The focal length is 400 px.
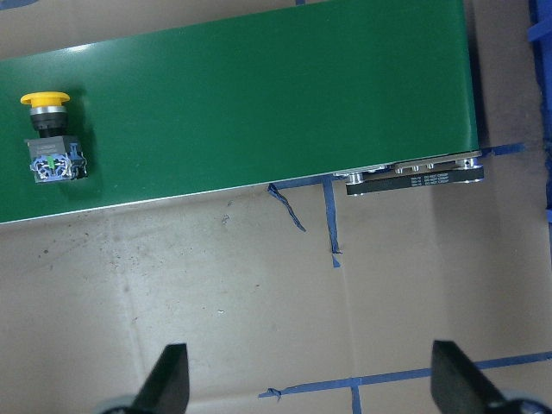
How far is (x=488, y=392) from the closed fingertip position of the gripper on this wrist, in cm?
6.8

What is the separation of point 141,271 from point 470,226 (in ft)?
1.227

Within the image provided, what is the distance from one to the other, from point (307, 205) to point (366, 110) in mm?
129

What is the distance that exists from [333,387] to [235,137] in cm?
31.1

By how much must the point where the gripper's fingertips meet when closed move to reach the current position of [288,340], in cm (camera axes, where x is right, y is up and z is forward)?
(-0.2, -9.7, 30.1)

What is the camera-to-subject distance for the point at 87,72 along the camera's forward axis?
366 mm

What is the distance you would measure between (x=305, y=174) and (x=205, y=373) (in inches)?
10.79

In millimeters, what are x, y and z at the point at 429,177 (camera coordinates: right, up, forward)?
(136, 25, 366)

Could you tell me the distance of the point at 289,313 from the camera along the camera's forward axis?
1.501 ft

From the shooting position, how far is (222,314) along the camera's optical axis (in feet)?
1.511

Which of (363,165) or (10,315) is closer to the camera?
(363,165)

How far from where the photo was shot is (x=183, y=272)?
1.498ft

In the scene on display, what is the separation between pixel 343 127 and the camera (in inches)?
14.15

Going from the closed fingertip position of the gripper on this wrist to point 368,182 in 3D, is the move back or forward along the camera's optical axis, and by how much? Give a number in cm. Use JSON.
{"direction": "forward", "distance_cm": 22.7}

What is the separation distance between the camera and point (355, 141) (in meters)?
0.360

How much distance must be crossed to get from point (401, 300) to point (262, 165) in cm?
22.8

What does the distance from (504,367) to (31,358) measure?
55.7 centimetres

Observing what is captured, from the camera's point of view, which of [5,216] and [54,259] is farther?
[54,259]

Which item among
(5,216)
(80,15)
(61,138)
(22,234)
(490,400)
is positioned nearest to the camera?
(490,400)

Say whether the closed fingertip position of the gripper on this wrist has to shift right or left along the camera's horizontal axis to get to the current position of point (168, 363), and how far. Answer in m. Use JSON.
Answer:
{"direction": "left", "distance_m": 0.047}

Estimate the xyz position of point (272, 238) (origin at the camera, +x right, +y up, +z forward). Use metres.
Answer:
(-0.010, -0.038, 0.448)

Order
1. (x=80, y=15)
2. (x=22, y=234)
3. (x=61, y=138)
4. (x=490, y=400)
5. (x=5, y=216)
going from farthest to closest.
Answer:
(x=22, y=234) > (x=80, y=15) > (x=5, y=216) > (x=61, y=138) > (x=490, y=400)

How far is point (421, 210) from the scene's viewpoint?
43.9cm

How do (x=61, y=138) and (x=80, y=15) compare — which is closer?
(x=61, y=138)

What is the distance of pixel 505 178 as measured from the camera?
1.416 feet

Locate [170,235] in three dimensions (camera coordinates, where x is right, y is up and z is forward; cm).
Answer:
(-12.6, -3.5, 45.2)

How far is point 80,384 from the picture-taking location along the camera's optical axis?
477 millimetres
